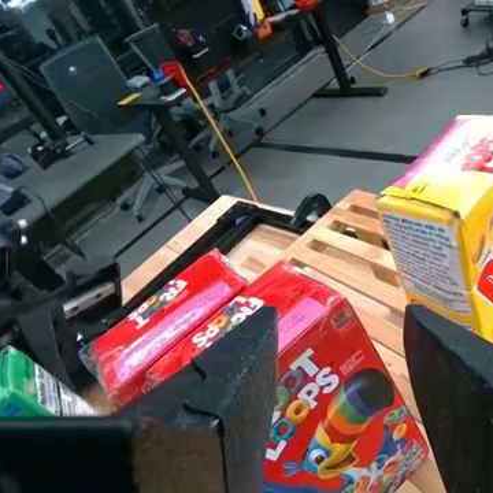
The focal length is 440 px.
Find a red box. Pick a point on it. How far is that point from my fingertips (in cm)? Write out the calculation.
Where the fingertips would meet: at (346, 321), depth ≈ 10.9 cm
Red box: at (196, 293), depth ≈ 18.6 cm
Ahead = object depth - fingertip depth = 18.6 - 10.9 = 7.7 cm
Right of the fingertips ≈ -5.6 cm
Down from the fingertips ≈ 0.1 cm
Distance = sqrt(ahead^2 + right^2 + down^2) = sqrt(7.7^2 + (-5.6)^2 + 0.1^2) = 9.5 cm
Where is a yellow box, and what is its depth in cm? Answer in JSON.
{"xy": [467, 219], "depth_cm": 16.7}
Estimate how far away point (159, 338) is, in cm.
17.5
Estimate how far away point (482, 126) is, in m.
0.20
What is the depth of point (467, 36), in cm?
343.6
